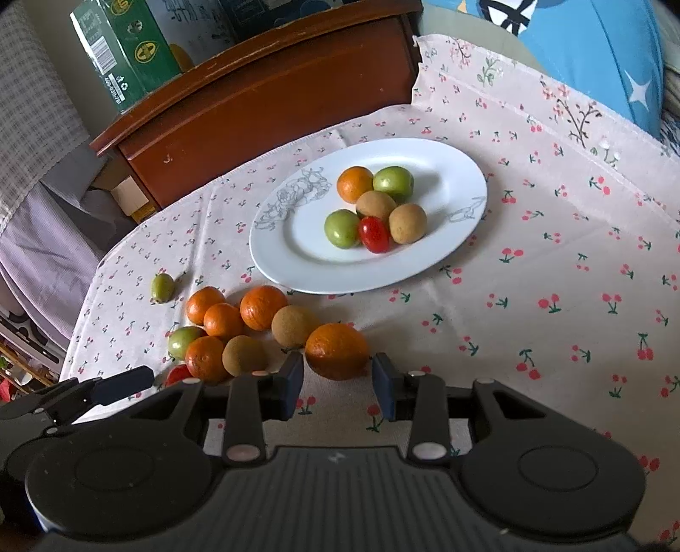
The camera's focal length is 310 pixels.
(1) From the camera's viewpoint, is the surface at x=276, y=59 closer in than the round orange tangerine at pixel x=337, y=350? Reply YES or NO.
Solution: NO
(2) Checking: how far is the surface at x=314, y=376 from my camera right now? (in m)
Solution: 0.182 m
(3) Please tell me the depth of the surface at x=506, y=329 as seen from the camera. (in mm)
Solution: 158 mm
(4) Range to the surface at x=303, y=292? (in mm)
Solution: 210 mm
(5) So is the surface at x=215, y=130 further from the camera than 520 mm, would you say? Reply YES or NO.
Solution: NO
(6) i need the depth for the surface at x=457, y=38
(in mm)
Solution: 246 mm
